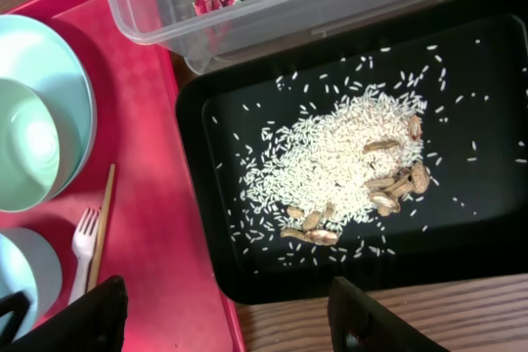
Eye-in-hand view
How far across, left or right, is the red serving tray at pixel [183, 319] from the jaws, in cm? 4.4 centimetres to the left, roughly.
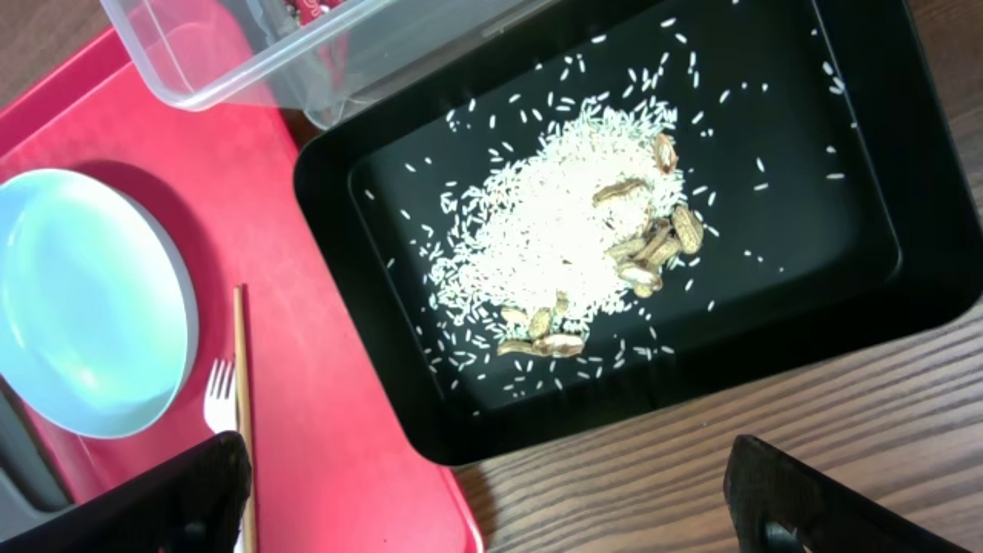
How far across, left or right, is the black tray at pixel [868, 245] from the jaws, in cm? 18.2 centimetres to the right, roughly.
